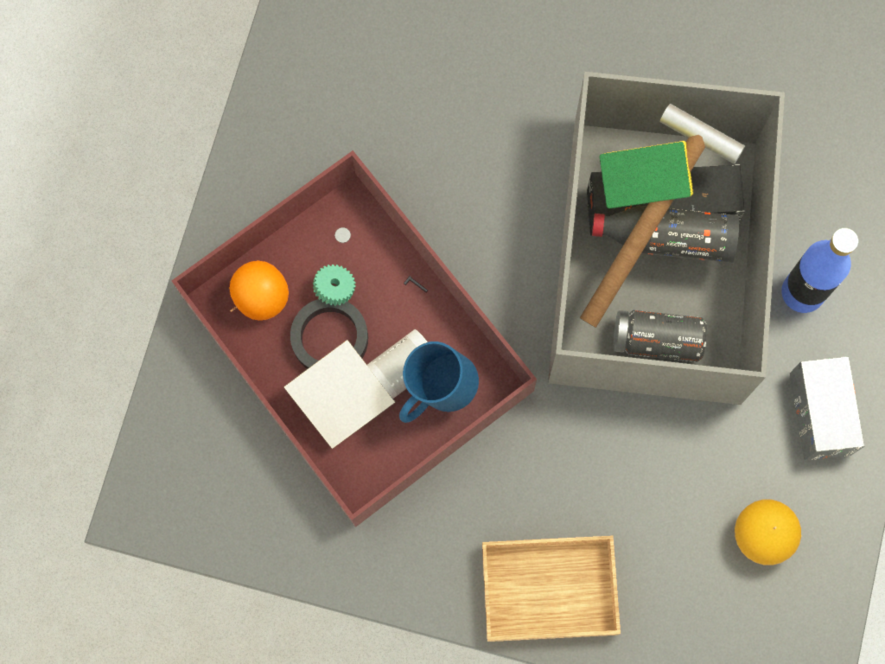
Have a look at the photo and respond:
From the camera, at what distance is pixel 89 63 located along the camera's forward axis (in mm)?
3159

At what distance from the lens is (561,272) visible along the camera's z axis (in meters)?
2.01

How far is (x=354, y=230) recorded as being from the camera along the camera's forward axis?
209.9cm

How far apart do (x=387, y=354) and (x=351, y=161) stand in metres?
0.28

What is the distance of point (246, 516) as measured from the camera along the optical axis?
6.582 ft

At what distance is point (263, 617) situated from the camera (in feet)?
9.44

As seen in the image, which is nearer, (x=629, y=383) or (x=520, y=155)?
(x=629, y=383)

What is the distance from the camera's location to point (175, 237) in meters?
3.06

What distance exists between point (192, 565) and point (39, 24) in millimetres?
1608

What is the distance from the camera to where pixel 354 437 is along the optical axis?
6.653ft

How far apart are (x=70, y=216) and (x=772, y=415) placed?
1.62 meters

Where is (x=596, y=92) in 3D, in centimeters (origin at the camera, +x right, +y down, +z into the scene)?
(20.5, -31.8, 202.1)

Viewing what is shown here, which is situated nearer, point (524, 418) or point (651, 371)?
point (651, 371)

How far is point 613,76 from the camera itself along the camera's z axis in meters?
1.97

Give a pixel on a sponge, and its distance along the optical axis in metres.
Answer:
(646, 175), 1.938 metres

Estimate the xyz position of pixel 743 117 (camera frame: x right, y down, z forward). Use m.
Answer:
(0.405, -0.289, 2.042)

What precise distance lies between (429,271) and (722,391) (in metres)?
0.43

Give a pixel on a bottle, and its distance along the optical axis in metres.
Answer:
(819, 271), 1.919 metres
